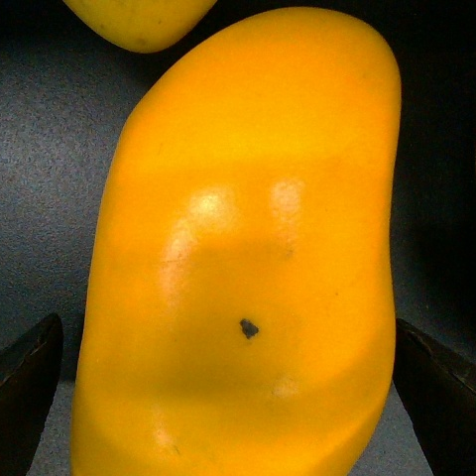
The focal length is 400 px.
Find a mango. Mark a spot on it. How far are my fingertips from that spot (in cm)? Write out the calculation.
Where the fingertips would meet: at (222, 331), depth ≈ 10.0 cm
Mango: at (242, 228), depth ≈ 6.5 cm
Forward = object depth − fingertip depth = 6.5 − 10.0 = -3.5 cm
Right of the fingertips ≈ 0.0 cm
Down from the fingertips ≈ -2.5 cm
Straight-line distance = √(forward² + right² + down²) = √((-3.5)² + 0.0² + (-2.5)²) = 4.3 cm
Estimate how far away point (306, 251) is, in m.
0.065
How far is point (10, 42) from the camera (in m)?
0.106
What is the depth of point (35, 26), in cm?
10.6
